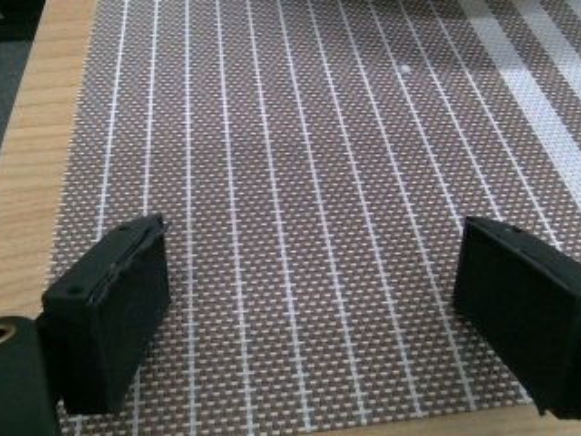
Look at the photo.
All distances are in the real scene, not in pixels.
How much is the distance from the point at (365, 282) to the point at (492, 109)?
Approx. 3.2 inches
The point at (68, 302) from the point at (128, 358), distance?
Approx. 0.7 inches
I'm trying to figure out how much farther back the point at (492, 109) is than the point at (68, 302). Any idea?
Approx. 3.1 inches
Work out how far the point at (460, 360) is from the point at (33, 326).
Approx. 3.6 inches
